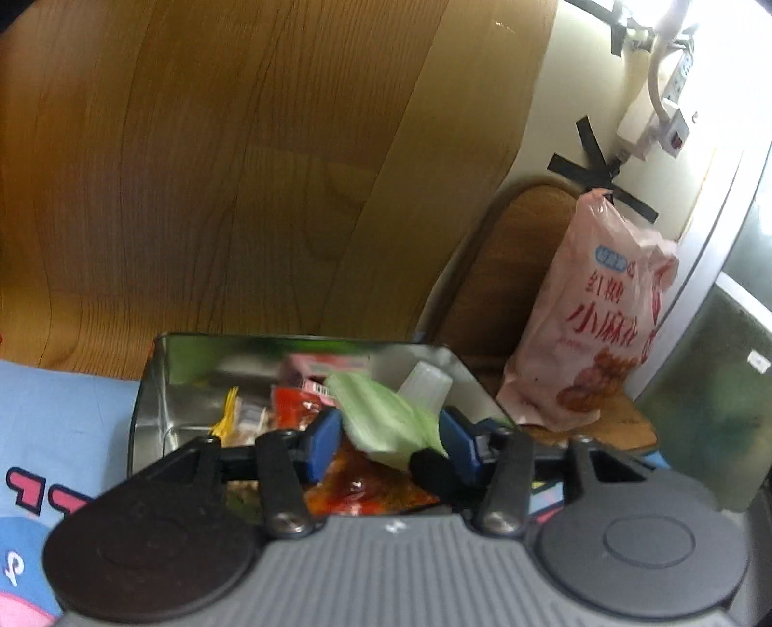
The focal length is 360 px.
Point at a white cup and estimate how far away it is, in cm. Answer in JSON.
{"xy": [425, 386], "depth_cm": 24.9}
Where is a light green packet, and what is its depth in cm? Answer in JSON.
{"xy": [381, 420], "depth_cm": 15.3}
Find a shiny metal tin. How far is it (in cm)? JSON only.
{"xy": [155, 386], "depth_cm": 14.4}
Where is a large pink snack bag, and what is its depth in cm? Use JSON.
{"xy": [594, 328], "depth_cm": 27.8}
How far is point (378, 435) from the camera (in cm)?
14.5
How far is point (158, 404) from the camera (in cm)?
13.8
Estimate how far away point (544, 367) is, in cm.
30.6
